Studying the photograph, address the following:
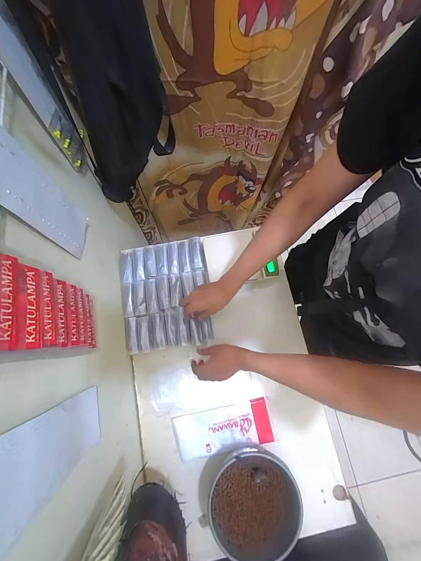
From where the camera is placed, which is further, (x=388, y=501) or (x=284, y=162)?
(x=388, y=501)

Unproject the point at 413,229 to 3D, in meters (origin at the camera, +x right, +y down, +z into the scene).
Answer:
(0.206, -0.052, 0.228)

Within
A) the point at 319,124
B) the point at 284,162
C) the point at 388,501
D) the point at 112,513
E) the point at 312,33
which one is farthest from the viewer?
the point at 388,501

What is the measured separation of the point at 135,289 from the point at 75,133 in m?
0.392

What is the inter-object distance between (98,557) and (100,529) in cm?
3.4

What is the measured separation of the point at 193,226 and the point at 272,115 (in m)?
0.699

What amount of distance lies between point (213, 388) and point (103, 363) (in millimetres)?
303

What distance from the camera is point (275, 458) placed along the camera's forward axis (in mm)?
506

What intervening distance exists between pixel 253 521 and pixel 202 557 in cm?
16.3

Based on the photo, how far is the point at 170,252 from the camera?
2.220 ft

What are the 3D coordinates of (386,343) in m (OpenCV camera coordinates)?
(0.286, 0.102, 0.365)

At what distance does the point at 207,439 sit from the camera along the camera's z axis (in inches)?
23.01

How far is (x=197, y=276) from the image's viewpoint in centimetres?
67.4

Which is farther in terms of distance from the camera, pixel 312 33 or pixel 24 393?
pixel 312 33

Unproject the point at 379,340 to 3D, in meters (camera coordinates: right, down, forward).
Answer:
(0.280, 0.100, 0.371)

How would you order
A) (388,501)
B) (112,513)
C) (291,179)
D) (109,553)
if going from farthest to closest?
1. (388,501)
2. (291,179)
3. (112,513)
4. (109,553)

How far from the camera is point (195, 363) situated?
22.63 inches

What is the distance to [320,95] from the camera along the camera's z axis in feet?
1.839

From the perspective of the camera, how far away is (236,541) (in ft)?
1.564

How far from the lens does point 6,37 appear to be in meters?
0.316

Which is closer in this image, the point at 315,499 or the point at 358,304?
the point at 358,304

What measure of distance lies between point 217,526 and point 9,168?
74.7cm

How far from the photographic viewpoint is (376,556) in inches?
20.77
